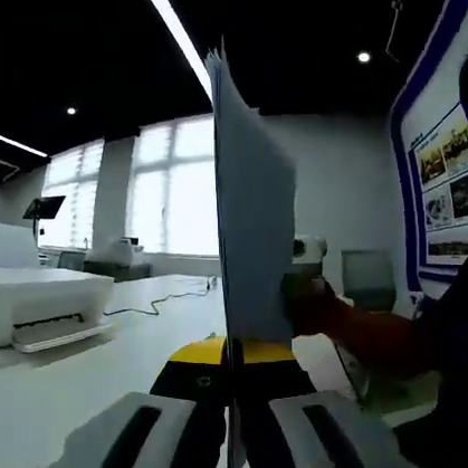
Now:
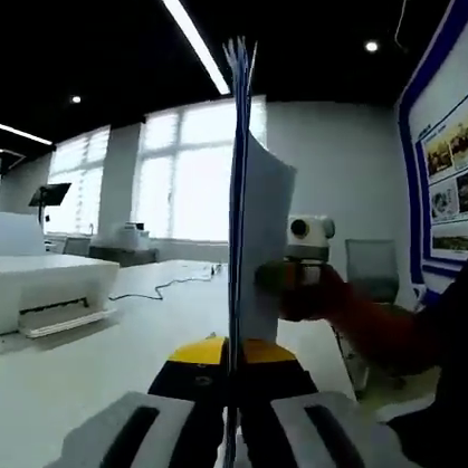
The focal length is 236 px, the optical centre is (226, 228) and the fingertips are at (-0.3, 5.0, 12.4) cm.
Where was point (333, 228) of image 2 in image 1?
[326, 247]
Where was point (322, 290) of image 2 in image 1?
[318, 299]
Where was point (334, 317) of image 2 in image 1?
[331, 326]
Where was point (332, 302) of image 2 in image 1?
[329, 310]
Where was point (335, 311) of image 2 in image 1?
[333, 322]
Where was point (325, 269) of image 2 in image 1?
[321, 281]
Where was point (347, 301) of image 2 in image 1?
[345, 310]
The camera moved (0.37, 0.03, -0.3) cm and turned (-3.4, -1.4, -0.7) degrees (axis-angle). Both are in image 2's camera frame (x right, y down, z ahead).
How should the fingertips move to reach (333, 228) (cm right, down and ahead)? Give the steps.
In image 1: (326, 247)
Lens distortion: small
Corrected for the turn = (326, 247) rotated by (3.4, 1.4, 0.7) degrees = (332, 234)
Parallax in y = 234 - 228 = 6 px, too small to triangulate
Depth ≈ 32.9 cm
Right of the camera ≈ 16.1 cm
Down from the camera ≈ 0.0 cm
Offset = (right, down, depth) - fingertips = (16.1, 0.0, 32.9) - (-0.3, 5.0, 12.4) = (16.4, -5.0, 20.5) cm
Would the fingertips close on that exact spot? no
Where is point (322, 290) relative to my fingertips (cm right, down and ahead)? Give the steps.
In image 1: (318, 299)
Lens distortion: too large to triangulate
Depth ≈ 30.4 cm
Right of the camera ≈ 13.5 cm
Down from the camera ≈ 8.8 cm
Offset = (right, down, depth) - fingertips = (13.5, 8.8, 30.4) - (-0.3, 5.0, 12.4) = (13.8, 3.8, 18.0) cm
Would the fingertips close on that exact spot? no
